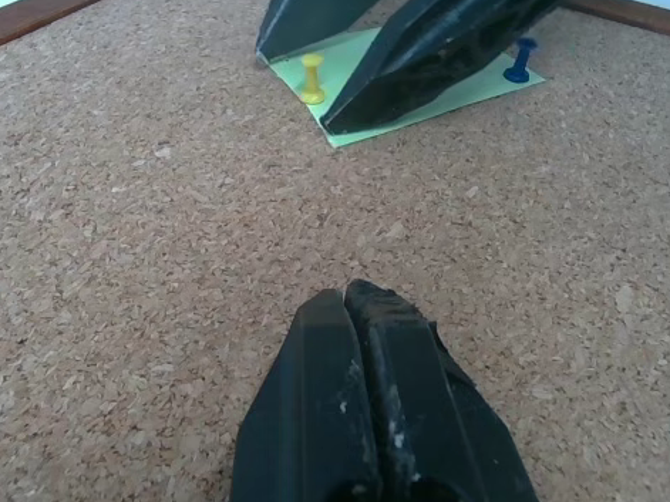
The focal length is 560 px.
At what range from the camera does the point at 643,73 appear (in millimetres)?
187

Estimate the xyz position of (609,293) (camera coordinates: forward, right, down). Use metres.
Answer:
(0.119, 0.057, 0.009)

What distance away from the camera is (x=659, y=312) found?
0.384ft

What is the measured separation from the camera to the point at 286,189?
133mm

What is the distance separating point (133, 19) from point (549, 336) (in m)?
0.166

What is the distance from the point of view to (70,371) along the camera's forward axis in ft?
0.313

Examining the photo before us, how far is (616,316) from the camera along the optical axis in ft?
0.379

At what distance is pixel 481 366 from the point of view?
0.342ft

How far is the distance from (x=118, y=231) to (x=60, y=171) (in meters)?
0.027

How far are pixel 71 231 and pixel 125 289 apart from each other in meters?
0.022

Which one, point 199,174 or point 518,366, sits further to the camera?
point 199,174

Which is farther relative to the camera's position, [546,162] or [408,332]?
[546,162]

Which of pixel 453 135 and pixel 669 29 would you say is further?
pixel 669 29

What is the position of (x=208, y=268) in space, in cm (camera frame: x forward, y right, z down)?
(11.4, -2.6, 0.4)

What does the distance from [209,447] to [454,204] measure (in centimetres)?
7.9

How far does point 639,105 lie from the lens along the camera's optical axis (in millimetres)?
173

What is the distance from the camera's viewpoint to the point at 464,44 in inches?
5.29
